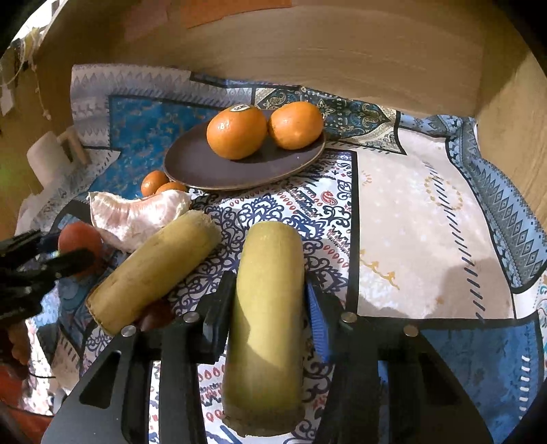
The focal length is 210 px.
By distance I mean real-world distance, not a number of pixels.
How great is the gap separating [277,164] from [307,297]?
0.150 metres

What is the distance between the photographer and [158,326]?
0.107m

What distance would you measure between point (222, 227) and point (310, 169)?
0.108 m

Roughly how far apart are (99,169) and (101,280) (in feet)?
0.983

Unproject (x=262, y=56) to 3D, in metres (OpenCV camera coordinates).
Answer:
(-0.009, -0.284, 0.270)

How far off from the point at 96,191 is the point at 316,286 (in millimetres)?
340

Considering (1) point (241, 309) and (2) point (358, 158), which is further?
(2) point (358, 158)

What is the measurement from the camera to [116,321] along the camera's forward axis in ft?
0.313

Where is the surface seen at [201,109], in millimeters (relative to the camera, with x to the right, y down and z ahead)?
(-117, -205, 318)

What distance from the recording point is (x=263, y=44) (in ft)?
0.823

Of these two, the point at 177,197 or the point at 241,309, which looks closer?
the point at 241,309

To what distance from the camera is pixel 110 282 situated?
10.0 cm

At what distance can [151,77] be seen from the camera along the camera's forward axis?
0.238 metres

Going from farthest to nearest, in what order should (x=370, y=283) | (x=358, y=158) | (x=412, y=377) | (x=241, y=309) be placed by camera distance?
(x=358, y=158) > (x=370, y=283) > (x=241, y=309) > (x=412, y=377)

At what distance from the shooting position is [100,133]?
282mm

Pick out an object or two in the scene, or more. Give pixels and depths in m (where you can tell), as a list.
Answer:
- paper roll (48,157)
- tomato (80,239)
- dark plate (191,164): 0.233 m
- peeled pomelo segment (137,215): 0.146 m

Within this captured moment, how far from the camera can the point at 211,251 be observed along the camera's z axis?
0.472 feet

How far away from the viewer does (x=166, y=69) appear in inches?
9.75
